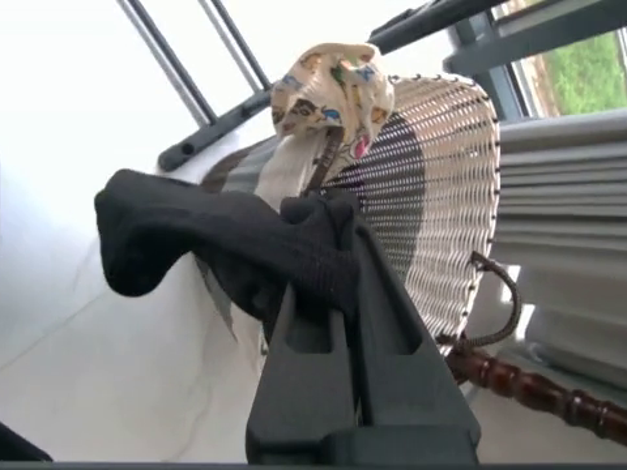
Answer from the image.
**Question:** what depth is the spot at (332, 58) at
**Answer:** 40.5 centimeters

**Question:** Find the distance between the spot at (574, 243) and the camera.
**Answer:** 106.8 centimeters

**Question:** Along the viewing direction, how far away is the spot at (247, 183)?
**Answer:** 61.5 centimeters

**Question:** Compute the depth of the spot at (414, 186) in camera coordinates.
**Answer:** 78.0 centimeters

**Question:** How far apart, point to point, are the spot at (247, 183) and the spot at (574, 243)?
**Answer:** 87.8 centimeters

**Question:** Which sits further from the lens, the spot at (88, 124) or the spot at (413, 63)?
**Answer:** the spot at (413, 63)

